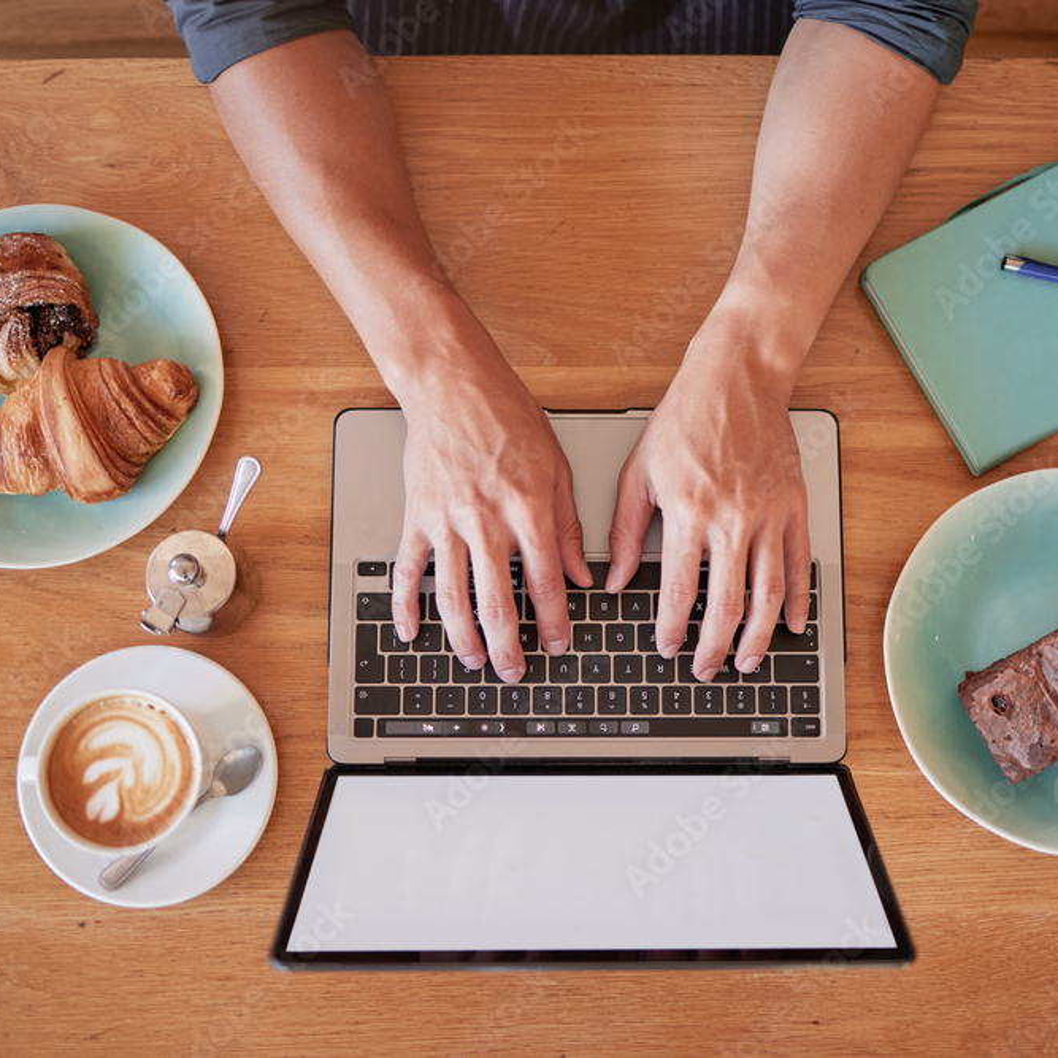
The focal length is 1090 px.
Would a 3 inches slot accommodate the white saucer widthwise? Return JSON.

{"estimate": false}

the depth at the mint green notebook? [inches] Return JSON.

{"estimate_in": 27.1}

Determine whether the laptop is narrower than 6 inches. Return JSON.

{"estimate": false}

